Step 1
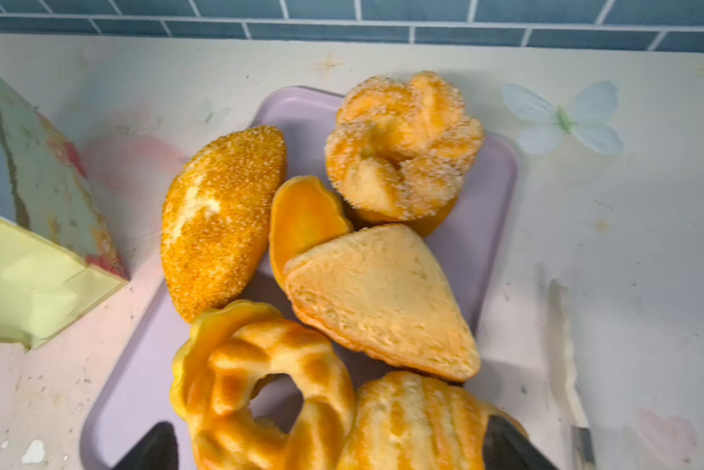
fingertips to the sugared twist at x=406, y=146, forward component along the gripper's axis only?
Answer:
8.9 inches.
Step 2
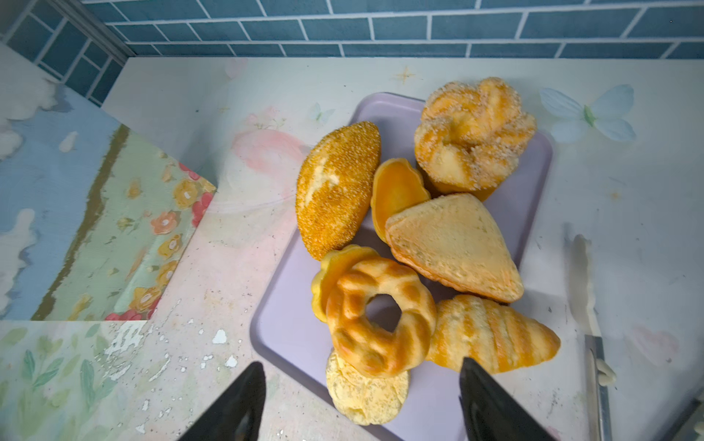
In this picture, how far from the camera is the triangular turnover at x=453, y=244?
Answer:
10.1 inches.
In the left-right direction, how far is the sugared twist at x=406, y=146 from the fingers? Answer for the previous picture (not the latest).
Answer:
Right 2.7 inches.
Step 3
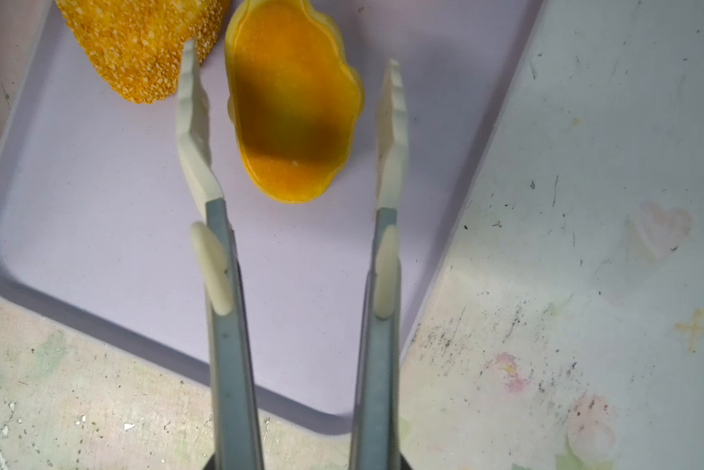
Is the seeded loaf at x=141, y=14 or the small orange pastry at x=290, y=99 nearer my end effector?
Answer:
The small orange pastry.
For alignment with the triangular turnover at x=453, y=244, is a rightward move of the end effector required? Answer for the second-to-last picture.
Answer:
Yep.
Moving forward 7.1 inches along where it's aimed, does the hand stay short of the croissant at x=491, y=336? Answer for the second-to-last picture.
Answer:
Nope.
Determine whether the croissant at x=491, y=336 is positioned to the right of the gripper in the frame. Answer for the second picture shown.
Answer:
Yep.
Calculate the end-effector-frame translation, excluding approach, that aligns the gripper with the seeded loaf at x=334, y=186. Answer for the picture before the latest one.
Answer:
Left 0.9 inches and up 0.1 inches.
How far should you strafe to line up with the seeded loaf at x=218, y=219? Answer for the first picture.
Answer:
Left 3.1 inches.
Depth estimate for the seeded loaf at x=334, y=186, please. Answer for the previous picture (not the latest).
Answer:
11.1 inches.
